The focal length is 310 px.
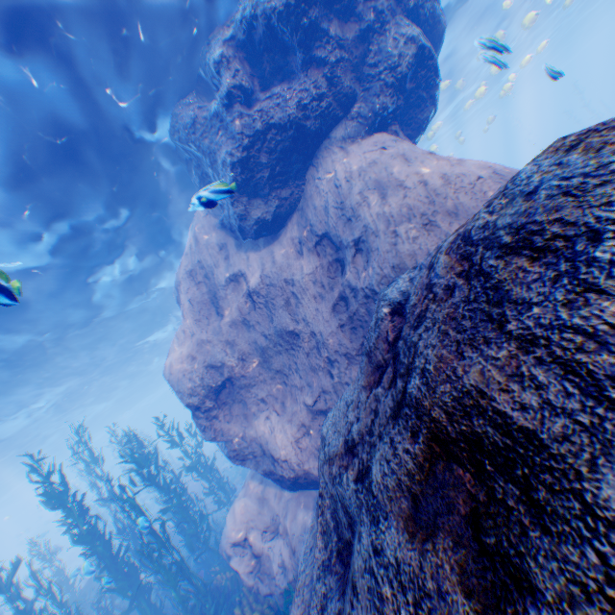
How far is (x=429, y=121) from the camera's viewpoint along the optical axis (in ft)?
26.5

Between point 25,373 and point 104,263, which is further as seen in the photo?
point 25,373

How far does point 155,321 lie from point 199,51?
19082mm

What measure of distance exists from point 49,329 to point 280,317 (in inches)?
499

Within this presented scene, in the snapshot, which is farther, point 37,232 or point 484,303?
point 37,232

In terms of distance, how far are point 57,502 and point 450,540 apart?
1214cm

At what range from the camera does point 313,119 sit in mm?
6883

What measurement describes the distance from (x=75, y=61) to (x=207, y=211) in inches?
173

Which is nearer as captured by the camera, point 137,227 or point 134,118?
point 134,118

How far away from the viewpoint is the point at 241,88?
6930 mm

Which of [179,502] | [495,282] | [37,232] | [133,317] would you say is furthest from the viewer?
[133,317]

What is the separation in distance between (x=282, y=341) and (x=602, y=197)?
6.89m

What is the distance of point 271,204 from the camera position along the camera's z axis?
774 centimetres

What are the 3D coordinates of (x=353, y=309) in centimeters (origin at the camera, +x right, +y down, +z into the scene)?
(97, 5, 655)

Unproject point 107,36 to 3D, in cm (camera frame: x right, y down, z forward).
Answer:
(-405, -546, 621)

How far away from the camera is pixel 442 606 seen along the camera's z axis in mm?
1269

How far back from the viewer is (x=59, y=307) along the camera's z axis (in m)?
13.0

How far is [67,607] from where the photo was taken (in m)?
8.85

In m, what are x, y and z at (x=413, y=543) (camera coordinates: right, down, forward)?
(0.54, 1.19, 1.56)

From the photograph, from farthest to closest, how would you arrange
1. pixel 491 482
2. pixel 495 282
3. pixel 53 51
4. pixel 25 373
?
pixel 25 373, pixel 53 51, pixel 495 282, pixel 491 482

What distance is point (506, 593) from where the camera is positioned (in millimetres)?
1081

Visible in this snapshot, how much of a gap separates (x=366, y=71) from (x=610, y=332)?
7923 millimetres

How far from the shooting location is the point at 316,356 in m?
7.36
